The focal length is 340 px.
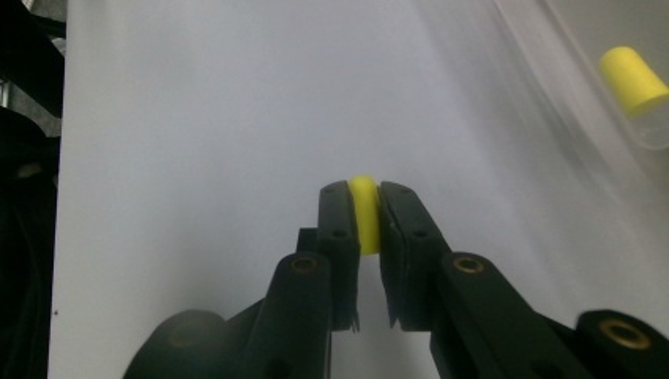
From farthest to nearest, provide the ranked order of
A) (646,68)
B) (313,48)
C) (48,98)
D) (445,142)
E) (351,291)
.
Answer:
(48,98) > (313,48) > (445,142) > (646,68) > (351,291)

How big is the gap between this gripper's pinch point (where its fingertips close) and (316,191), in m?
0.04

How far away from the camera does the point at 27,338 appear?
212 millimetres

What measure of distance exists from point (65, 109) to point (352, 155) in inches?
6.20

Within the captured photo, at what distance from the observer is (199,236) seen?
151 millimetres

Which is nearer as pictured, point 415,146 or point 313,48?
point 415,146

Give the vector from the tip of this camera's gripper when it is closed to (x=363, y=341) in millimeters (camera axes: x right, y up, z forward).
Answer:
(2, -51, 17)

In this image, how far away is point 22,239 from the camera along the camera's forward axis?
0.770ft

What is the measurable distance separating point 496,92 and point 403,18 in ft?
0.20

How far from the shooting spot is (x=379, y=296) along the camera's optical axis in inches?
5.28

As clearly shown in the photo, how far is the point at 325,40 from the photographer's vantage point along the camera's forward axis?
0.18 meters

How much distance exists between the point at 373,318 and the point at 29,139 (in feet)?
1.03

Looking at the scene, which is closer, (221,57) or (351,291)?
(351,291)

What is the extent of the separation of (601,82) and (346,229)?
0.480 ft

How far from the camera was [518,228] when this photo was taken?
5.32 inches

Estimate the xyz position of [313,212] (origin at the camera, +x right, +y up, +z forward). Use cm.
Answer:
(-0.9, -1.0, 14.9)

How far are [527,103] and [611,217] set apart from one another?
57 millimetres

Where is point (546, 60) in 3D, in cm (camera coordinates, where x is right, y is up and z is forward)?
(9.9, 5.9, 15.8)

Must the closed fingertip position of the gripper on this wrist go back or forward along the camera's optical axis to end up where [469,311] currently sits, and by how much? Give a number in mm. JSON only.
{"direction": "back", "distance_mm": 59}

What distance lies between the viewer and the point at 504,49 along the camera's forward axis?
16.3cm

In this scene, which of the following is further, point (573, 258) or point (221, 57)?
point (221, 57)

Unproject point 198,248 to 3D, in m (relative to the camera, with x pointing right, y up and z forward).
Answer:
(-0.059, -0.026, 0.150)

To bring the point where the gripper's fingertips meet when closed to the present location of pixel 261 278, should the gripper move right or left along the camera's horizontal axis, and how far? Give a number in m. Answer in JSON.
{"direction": "left", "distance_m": 0.039}

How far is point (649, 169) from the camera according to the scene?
0.14 metres

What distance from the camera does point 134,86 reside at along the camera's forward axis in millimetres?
184

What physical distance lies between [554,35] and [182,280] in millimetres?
204

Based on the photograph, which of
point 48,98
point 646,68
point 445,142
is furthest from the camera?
point 48,98
